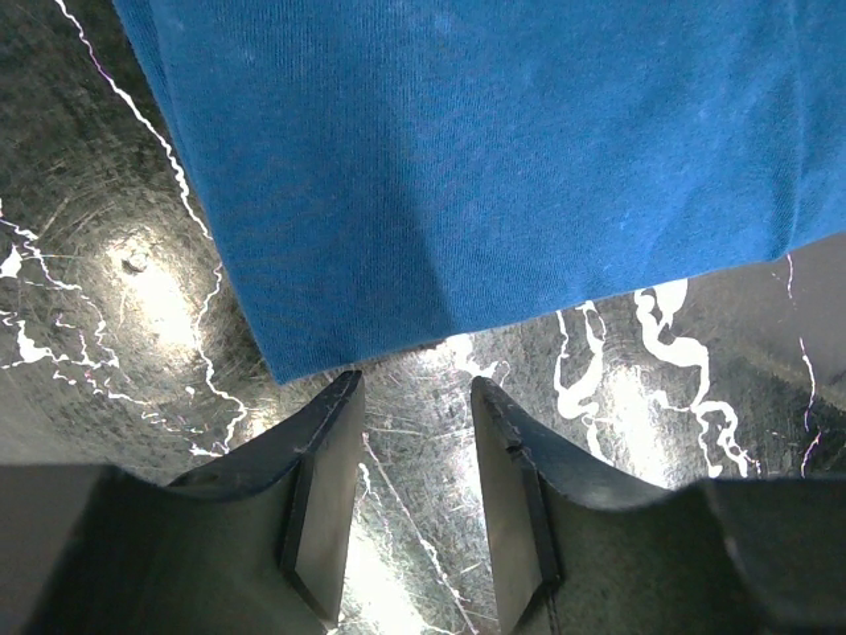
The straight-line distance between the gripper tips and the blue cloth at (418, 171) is 61 mm.
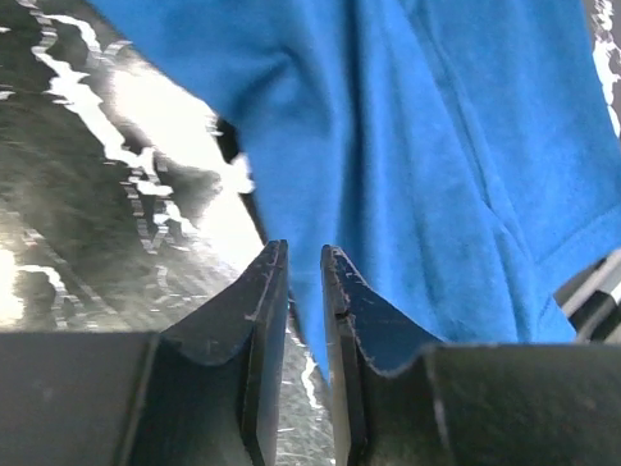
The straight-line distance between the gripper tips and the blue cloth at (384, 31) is 99 mm.
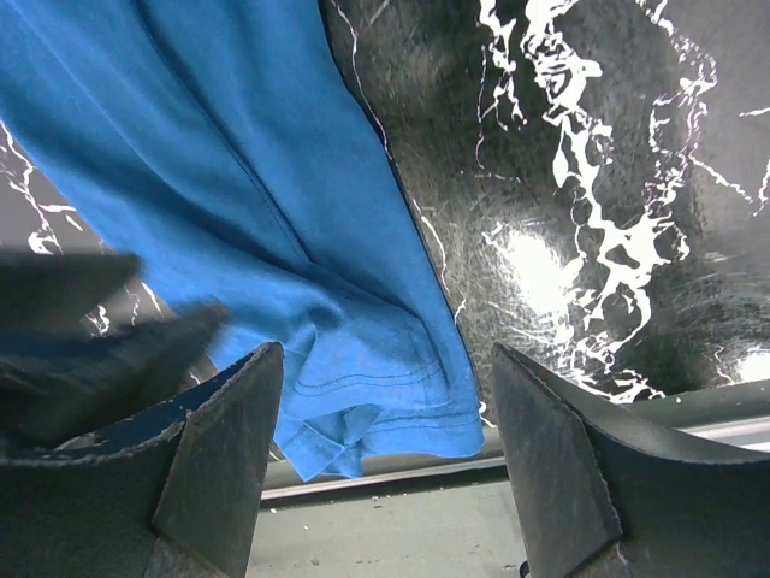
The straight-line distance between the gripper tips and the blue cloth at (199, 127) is 154 mm.
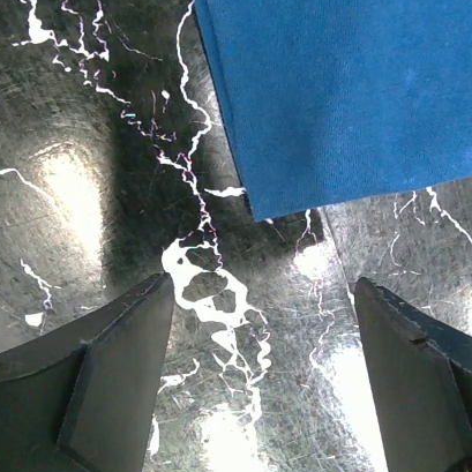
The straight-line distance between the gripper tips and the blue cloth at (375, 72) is 81 mm.
